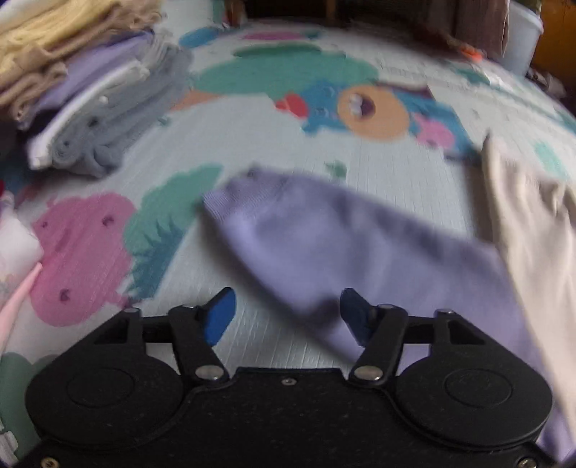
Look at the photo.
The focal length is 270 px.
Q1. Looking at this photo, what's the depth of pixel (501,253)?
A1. 14.4 centimetres

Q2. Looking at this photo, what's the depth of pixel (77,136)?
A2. 19.0 centimetres

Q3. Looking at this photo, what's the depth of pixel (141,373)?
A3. 5.4 centimetres

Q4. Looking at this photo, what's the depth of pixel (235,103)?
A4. 26.3 centimetres

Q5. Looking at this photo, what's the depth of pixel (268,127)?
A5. 22.7 centimetres

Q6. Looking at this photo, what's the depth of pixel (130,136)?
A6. 23.2 centimetres

